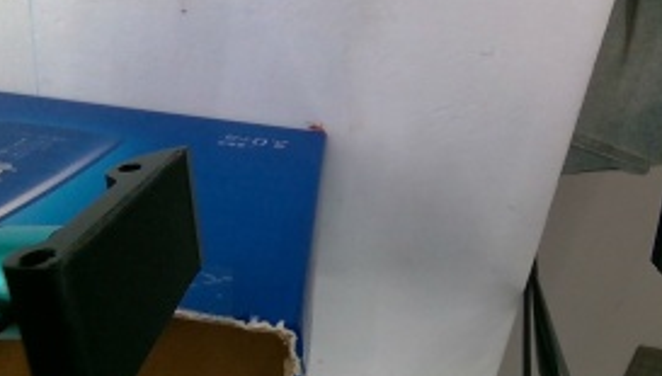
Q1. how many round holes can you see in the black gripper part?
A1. two

Q2. Who's farther from the camera here, pixel [585, 163] or pixel [158, 110]?
A2. pixel [585, 163]

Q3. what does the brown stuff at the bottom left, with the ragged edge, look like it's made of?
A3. cardboard

Q4. Which is further off, pixel [447, 251] or the blue box seen at [267, 197]?
A4. pixel [447, 251]

Q5. So how far away from us is pixel [25, 144] in this picture in centimeters? Number only.
A5. 23.7

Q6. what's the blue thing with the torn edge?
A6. a box

Q7. I'd like the distance from the camera to pixel [617, 272]. Use centimeters. Number only.
A7. 122.4

